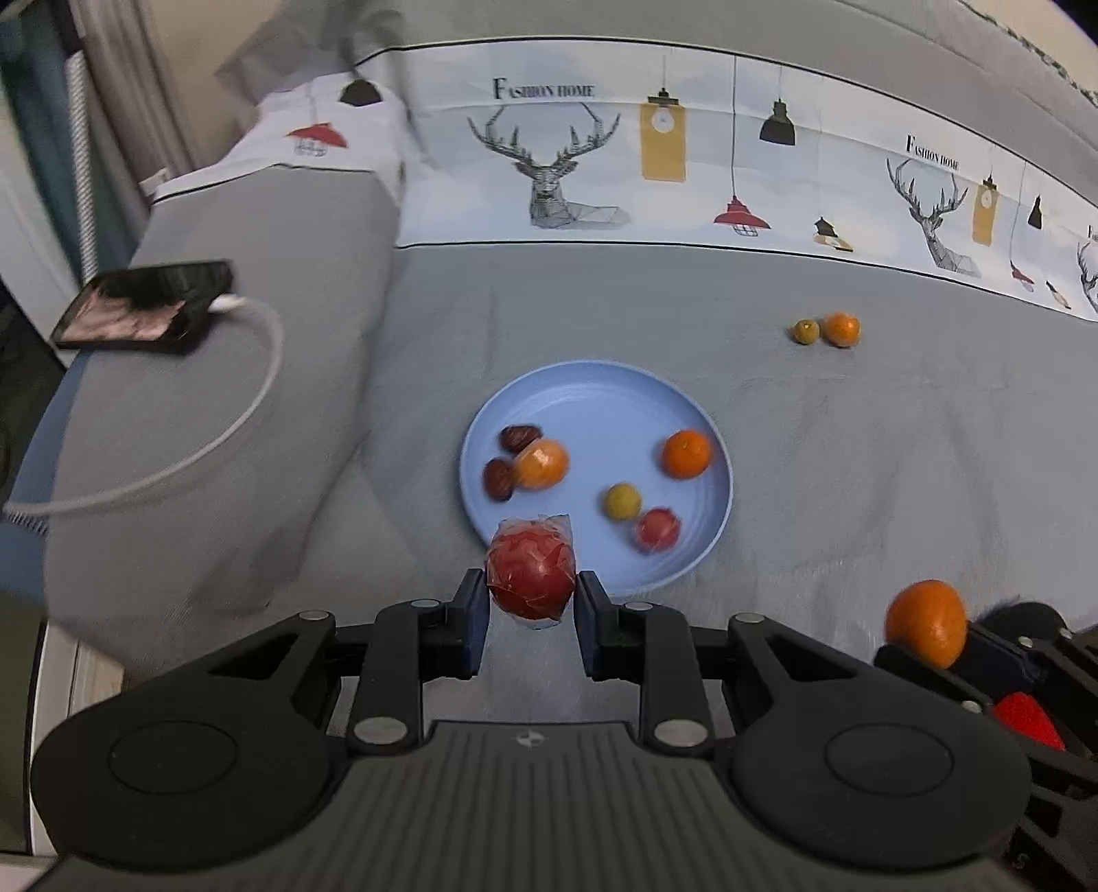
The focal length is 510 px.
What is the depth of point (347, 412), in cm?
33.3
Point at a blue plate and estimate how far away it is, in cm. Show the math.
Pixel: (611, 413)
Edge pixels: (474, 418), (725, 524)
Apparent span = √((725 - 474)² + (524 - 418)²) = 272 px
Actual span ≈ 19.9 cm
Distance from the camera = focal length · actual span / apparent span = 510 · 19.9 / 272 = 37.3 cm
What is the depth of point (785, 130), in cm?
52.7
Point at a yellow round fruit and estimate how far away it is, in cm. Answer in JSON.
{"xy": [623, 499], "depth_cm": 35.1}
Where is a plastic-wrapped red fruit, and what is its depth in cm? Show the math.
Pixel: (657, 527)
Edge pixels: (635, 529), (680, 529)
Apparent span = 680 - 635 = 45 px
Actual span ≈ 3.1 cm
Distance from the camera = focal length · actual span / apparent span = 510 · 3.1 / 45 = 35.1 cm
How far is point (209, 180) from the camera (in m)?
0.354
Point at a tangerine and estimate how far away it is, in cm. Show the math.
Pixel: (539, 466)
Edge pixels: (518, 484), (563, 447)
Apparent span = √((563 - 518)² + (484 - 447)²) = 58 px
Actual span ≈ 4.2 cm
Distance from the camera = focal length · actual span / apparent span = 510 · 4.2 / 58 = 36.9 cm
